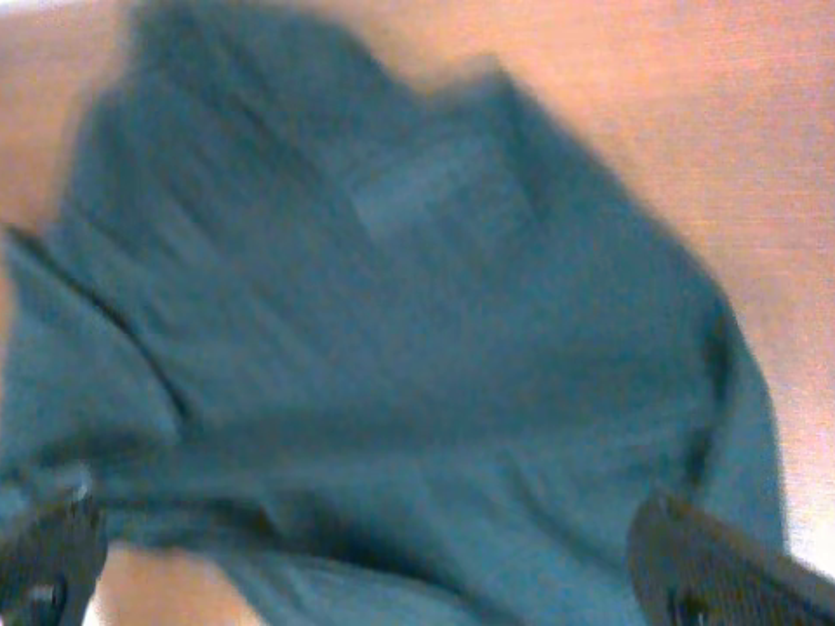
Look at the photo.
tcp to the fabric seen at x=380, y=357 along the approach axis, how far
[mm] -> 251
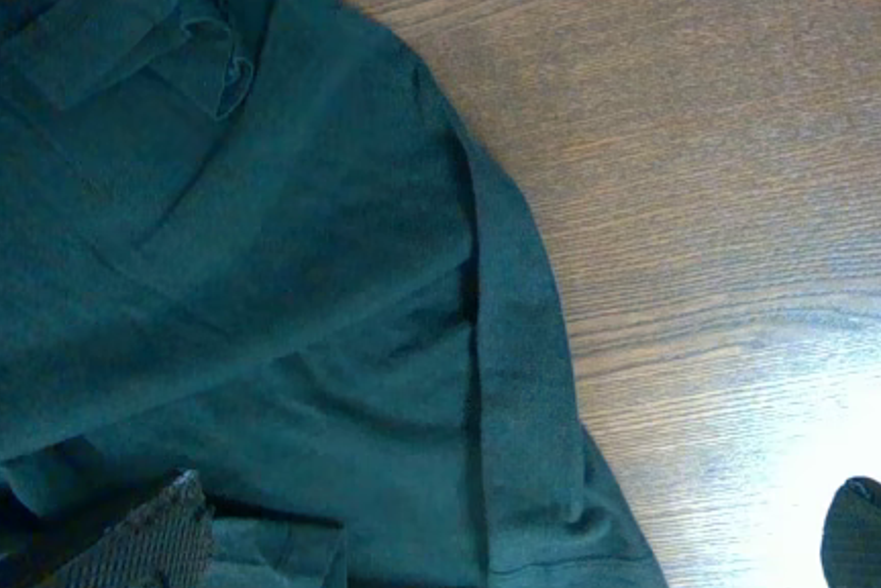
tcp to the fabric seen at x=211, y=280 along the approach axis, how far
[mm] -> 218
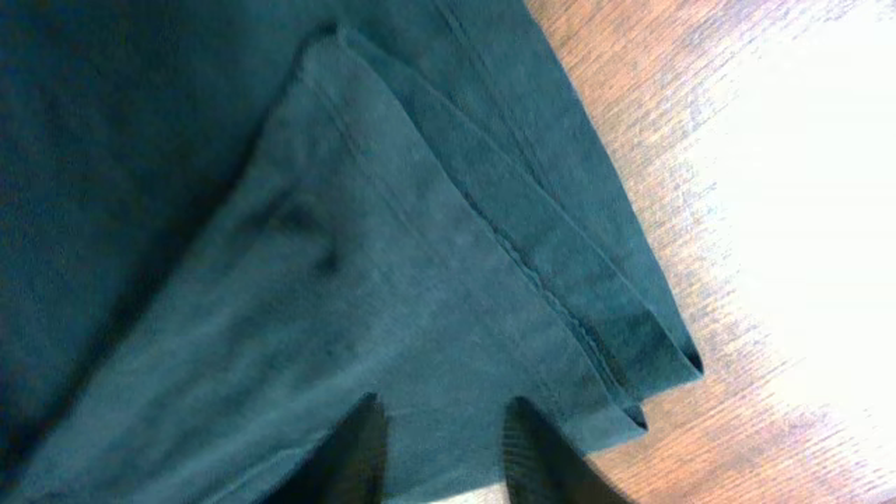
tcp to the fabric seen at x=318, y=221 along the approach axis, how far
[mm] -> 98
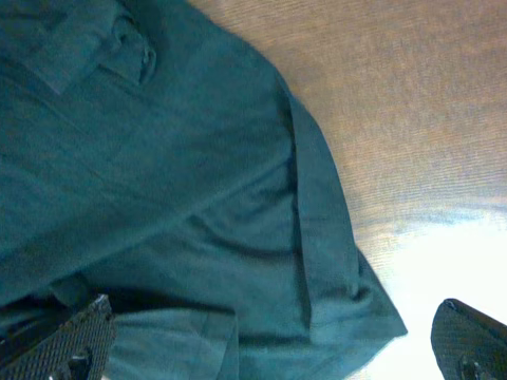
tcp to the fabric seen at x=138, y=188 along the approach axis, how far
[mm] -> 222
